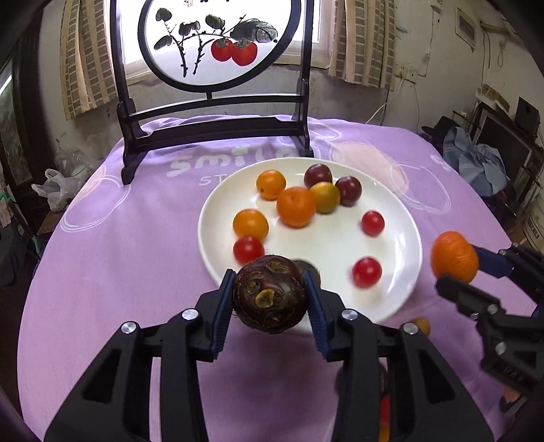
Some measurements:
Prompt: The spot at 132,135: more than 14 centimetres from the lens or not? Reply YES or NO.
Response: YES

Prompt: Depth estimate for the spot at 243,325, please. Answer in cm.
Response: The camera is 17.0 centimetres from the spot at 243,325.

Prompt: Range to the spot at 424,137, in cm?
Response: The spot at 424,137 sits about 93.6 centimetres away.

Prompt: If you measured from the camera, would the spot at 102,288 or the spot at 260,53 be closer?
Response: The closer one is the spot at 102,288.

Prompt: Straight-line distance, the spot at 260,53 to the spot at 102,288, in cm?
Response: It comes to 38.3 centimetres.

